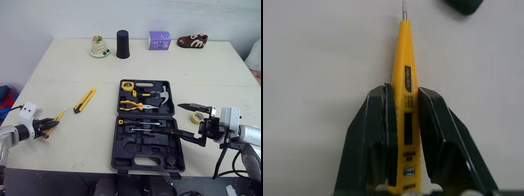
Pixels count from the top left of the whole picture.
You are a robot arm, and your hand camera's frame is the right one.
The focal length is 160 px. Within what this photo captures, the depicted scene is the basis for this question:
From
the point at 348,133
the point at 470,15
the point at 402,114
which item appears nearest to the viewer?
the point at 348,133

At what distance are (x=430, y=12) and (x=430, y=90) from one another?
0.212 feet

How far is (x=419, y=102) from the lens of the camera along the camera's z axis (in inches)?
3.46

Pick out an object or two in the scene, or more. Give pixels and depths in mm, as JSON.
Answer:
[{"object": "yellow tester pen", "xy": [406, 78], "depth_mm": 93}]

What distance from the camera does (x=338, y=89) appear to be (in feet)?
0.312

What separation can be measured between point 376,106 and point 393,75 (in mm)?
33

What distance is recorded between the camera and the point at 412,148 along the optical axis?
84mm

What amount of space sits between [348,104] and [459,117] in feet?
0.214

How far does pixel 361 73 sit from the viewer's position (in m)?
0.097

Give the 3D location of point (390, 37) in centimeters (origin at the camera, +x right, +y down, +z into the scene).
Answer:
(-0.2, -3.8, 10.3)

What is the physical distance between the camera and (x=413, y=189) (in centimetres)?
8.1

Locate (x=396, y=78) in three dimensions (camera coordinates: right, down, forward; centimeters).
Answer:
(0.2, -1.1, 9.3)

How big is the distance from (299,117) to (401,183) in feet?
0.219

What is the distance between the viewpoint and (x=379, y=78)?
0.309 ft

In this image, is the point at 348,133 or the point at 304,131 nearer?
the point at 348,133

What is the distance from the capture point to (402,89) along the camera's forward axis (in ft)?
0.294

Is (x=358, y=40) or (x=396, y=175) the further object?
(x=358, y=40)

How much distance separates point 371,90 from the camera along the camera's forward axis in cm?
8.7
